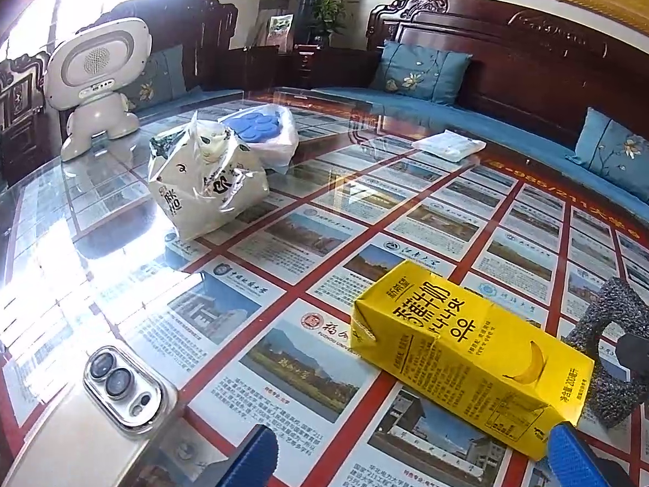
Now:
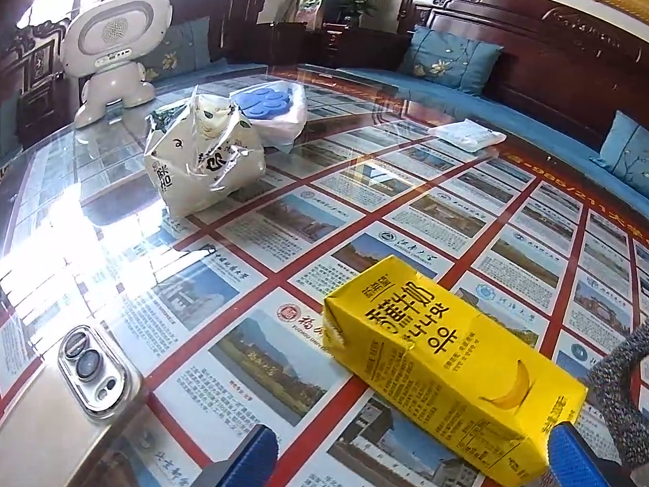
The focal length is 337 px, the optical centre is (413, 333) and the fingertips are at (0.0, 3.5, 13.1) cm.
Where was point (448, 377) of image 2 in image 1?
[474, 359]
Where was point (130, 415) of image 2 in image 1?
[167, 428]
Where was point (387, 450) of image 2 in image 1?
[422, 436]
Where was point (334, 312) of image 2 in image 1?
[364, 312]
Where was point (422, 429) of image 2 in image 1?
[451, 413]
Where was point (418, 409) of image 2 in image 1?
[447, 394]
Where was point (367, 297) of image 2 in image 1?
[391, 298]
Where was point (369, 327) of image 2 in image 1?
[399, 322]
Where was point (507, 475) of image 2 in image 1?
[534, 445]
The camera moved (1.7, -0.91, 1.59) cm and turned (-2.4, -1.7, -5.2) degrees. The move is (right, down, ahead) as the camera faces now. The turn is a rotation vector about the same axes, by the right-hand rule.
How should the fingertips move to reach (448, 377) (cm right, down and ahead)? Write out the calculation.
Match in image 1: (474, 359)
Lens distortion: small
Without the rotation = (474, 359) rotated by (2.4, 1.7, 5.2) degrees = (482, 351)
Disparity in x = 482 - 448 = 34 px
Pixels from centre = 482 - 413 = 69 px
Depth = (focal length * move right - pixels from centre * move ahead) / disparity = (337 * 1.7 - 69 * 1.59) / 34 = (572.9 - 109.71) / 34 = 463.19 / 34 = 13.6 cm
Right of the camera = (x - centre x) * depth / focal length = (448 - 413) * 13.6 / 337 = 1.4 cm
Down from the camera = (y - centre y) * depth / focal length = (377 - 333) * 13.6 / 337 = 1.8 cm
From the fingertips = (right, down, depth) - fingertips = (1.4, 1.8, 13.6) - (0.0, 3.5, 13.1) = (1.4, -1.7, 0.5) cm
Between the fingers? maybe
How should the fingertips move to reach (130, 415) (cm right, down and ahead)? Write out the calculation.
Match in image 1: (167, 428)
Lens distortion: too large to triangulate
Estimated depth: about 11.3 cm
Right of the camera: about -13.3 cm
Down from the camera: about 3.9 cm
From the fingertips = (right, down, depth) - fingertips = (-13.3, 3.9, 11.3) - (0.0, 3.5, 13.1) = (-13.3, 0.4, -1.8) cm
Between the fingers? no
